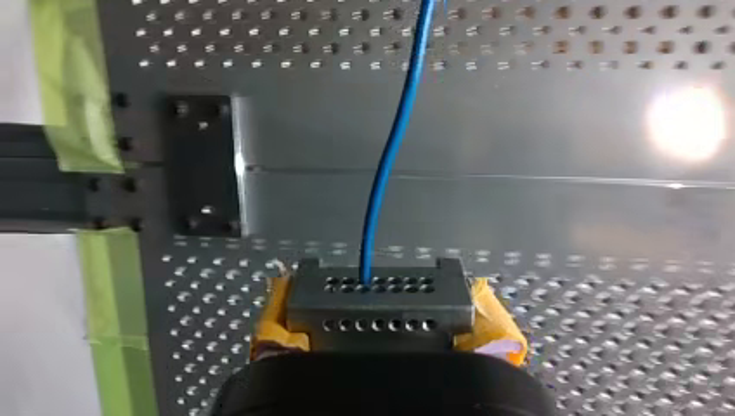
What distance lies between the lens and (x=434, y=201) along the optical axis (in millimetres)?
351

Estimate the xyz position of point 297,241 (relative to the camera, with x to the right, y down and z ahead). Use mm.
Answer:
(-52, 14, 373)

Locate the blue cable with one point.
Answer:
(390,148)

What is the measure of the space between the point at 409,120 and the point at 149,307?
245 millimetres

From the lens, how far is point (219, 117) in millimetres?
354

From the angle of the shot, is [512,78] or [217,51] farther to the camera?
[217,51]

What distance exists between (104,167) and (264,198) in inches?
4.72

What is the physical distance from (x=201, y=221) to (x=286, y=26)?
0.481 ft

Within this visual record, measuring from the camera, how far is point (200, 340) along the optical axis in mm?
405

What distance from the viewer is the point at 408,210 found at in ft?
1.166

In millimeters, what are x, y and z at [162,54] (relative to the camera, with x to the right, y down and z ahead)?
(-140, -113, 353)

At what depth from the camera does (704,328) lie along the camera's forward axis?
0.345 m

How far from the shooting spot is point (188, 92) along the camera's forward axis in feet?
1.172

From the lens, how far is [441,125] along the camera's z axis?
338mm

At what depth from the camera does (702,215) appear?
1.076 feet

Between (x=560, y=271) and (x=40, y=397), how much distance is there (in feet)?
1.425

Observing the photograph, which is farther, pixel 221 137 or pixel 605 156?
pixel 221 137

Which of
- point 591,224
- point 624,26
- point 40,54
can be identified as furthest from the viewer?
point 40,54
